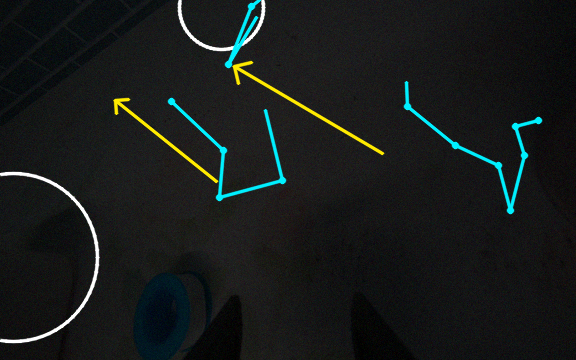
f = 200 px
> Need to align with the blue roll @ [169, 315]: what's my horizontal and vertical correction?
9.8 cm left, 7.1 cm down.
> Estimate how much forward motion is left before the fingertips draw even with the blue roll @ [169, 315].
3.9 cm.
